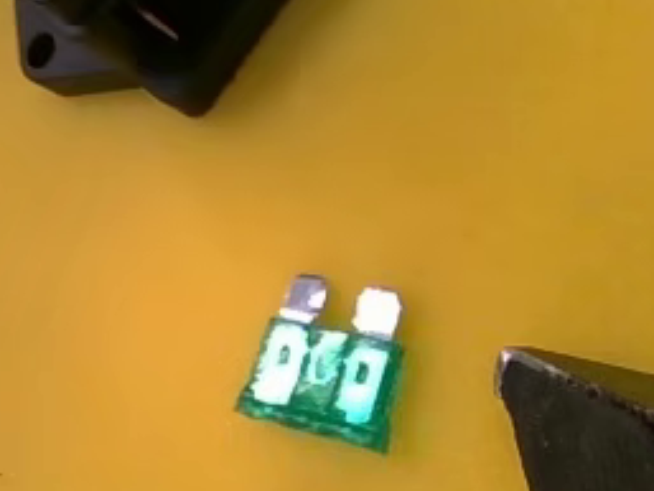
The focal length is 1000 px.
(1) How much more distant than the spot at pixel (461,466) is the spot at pixel (271,57)?
Solution: About 28 millimetres
(2) How far is the spot at pixel (380,288) from me, looking through this camera?
Solution: About 121 millimetres
(3) Tell me the distance from the viewpoint to the spot at pixel (629,382).
Solution: About 96 millimetres
